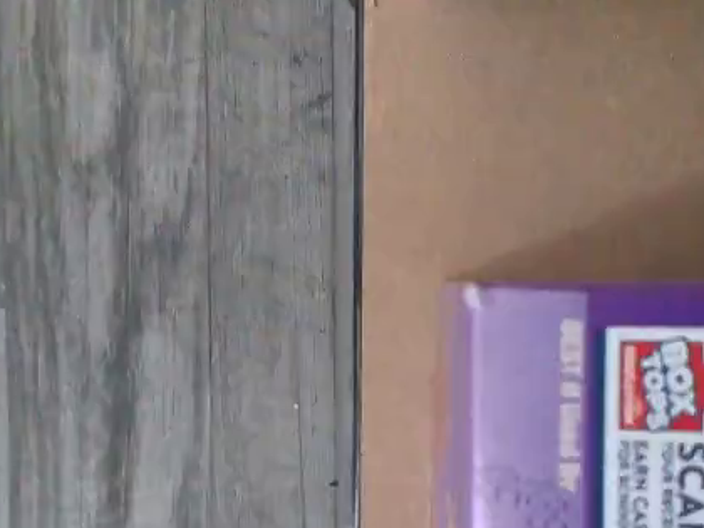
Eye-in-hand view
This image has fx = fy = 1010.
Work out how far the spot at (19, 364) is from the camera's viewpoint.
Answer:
39.0 cm
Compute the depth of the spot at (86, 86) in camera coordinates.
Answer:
39.0 cm
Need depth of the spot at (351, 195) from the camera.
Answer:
38.4 cm
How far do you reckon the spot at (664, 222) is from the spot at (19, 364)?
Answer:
24.2 cm
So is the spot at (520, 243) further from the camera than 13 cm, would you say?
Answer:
yep
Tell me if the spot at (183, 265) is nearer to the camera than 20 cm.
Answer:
nope
